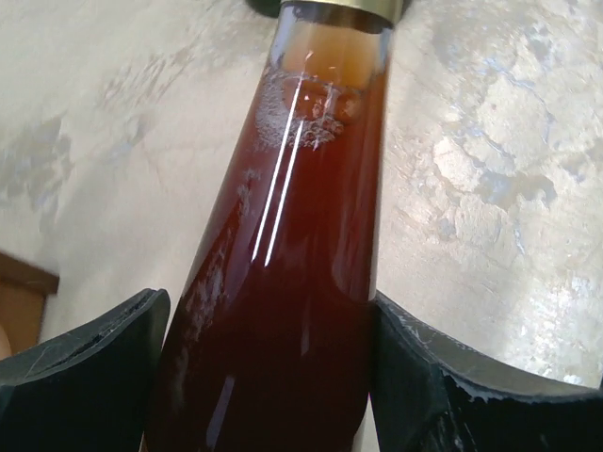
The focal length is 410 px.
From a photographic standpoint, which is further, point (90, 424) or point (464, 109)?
point (464, 109)

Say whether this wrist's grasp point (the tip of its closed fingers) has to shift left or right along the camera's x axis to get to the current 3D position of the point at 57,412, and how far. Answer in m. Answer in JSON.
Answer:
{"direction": "left", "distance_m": 0.031}

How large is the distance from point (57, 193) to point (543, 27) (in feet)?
1.32

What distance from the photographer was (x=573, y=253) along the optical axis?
0.25 metres

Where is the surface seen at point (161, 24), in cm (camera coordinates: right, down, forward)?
(-13.3, -19.1, 37.7)

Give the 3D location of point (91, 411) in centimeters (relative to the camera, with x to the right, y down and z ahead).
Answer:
(-4.6, 4.1, 8.6)

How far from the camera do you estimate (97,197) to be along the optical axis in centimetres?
30.7

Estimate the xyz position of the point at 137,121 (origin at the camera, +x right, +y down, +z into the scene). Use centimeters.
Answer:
(-13.8, -8.7, 33.2)

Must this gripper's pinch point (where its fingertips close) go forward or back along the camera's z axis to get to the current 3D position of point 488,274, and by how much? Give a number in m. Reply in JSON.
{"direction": "forward", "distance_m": 0.104}

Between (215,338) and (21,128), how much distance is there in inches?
13.75

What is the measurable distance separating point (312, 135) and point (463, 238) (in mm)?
181

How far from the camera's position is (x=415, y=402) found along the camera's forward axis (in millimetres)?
89

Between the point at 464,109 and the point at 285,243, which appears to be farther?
the point at 464,109

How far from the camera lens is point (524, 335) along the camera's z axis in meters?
0.23

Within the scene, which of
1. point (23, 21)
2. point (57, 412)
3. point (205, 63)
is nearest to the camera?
point (57, 412)

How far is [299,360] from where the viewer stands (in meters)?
0.11

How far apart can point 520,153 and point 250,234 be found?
24.2cm

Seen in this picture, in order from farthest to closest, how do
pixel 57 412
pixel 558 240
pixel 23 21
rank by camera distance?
pixel 23 21 > pixel 558 240 > pixel 57 412

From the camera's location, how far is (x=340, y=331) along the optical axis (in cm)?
11.2

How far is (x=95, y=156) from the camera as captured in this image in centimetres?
32.3

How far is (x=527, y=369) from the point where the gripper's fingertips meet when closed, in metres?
0.17

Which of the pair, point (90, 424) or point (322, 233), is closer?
point (90, 424)

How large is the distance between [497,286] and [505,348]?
0.04 m

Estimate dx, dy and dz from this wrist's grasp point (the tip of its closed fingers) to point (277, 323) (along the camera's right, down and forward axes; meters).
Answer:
(0.008, -0.001, -0.041)

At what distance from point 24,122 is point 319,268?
1.187 feet

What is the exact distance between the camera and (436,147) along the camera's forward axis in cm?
29.0

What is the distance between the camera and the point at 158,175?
1.011 ft
